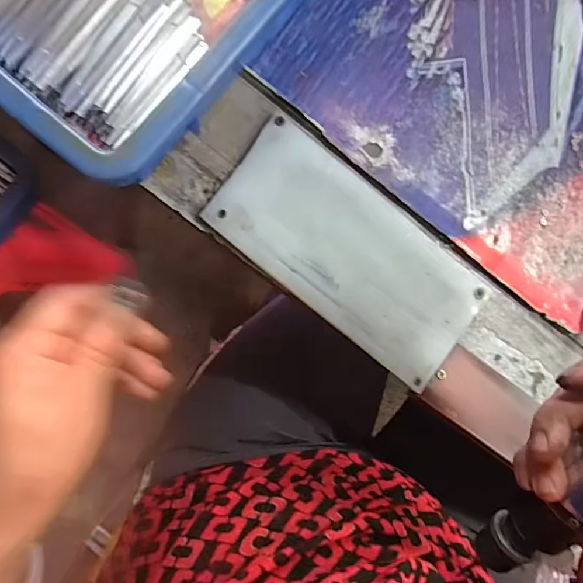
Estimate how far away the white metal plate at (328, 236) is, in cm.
30.8
